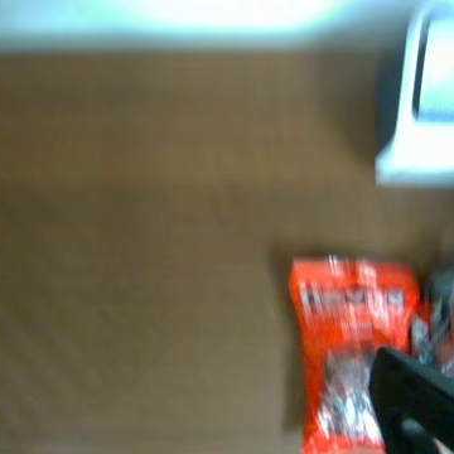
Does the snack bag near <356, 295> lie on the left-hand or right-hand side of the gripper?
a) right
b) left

a

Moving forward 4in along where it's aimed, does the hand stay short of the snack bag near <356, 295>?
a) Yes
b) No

a

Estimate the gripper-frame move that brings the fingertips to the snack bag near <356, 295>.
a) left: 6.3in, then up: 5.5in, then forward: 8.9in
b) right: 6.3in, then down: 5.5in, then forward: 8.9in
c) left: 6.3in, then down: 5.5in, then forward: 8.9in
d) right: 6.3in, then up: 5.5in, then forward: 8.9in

b

